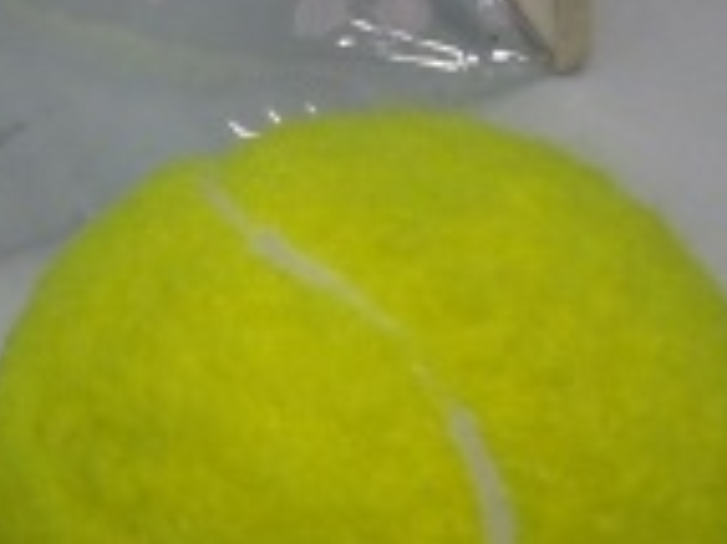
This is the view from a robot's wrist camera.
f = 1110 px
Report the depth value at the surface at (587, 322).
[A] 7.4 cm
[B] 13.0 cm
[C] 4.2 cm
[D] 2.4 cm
[A]
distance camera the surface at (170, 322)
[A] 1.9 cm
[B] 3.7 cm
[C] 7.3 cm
[C]
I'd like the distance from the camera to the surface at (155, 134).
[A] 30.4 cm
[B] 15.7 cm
[A]
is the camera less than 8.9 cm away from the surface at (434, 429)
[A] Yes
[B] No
[A]
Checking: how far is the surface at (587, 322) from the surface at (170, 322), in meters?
0.027 m
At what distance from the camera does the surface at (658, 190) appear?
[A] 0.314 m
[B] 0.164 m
[A]
